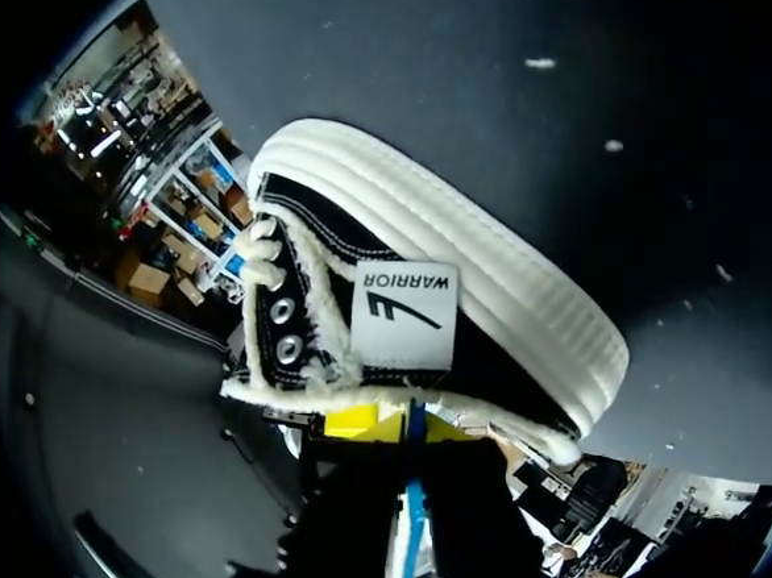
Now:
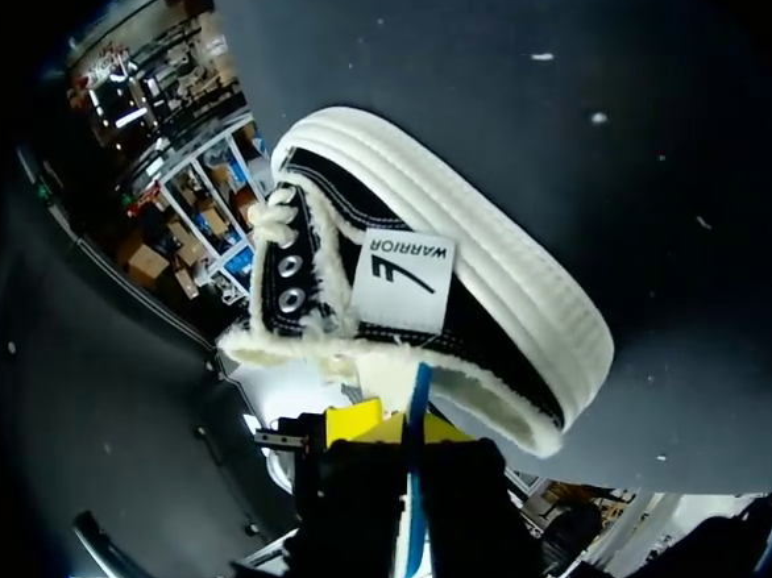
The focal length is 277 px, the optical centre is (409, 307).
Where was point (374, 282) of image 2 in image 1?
[374, 322]
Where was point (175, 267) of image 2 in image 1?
[177, 278]
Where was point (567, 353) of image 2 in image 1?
[577, 373]
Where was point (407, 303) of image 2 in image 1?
[412, 342]
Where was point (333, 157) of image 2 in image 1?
[310, 182]
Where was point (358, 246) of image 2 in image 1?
[351, 283]
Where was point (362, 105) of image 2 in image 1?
[332, 116]
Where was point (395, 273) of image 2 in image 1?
[395, 310]
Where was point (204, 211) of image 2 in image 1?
[196, 218]
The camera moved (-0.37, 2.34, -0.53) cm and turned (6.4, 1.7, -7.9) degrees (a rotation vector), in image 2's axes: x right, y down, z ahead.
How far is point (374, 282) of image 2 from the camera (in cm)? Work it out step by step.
In image 1: (374, 322)
Lens distortion: small
Corrected for the turn = (374, 322) rotated by (-6.4, -1.7, 7.9) degrees = (361, 348)
Disparity in y = 348 − 282 = 66 px
Pixels from centre = 348 − 307 = 41 px
Depth = (focal length × move down − pixels from centre × move ahead) / disparity = (277 × 2.34 − 41 × (-0.53)) / 66 = (648.18 − (-21.73)) / 66 = 669.91 / 66 = 10.2 cm
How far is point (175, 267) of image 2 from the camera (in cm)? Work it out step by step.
In image 1: (177, 278)
Lens distortion: too large to triangulate
Estimated depth ≈ 225.9 cm
